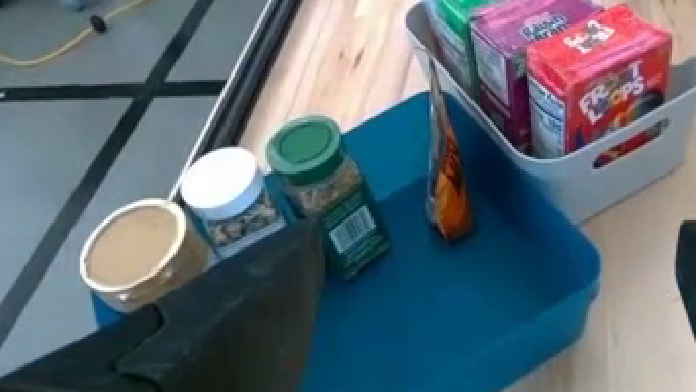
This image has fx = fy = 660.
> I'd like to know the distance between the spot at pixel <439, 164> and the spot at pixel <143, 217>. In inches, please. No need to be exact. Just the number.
7
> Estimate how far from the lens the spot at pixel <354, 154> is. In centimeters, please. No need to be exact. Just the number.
46
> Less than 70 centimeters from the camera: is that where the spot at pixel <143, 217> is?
yes
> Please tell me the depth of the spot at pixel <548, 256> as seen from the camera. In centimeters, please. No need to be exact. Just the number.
40
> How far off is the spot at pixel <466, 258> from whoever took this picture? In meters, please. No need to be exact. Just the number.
0.43
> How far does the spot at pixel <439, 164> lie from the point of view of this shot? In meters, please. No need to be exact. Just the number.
0.41
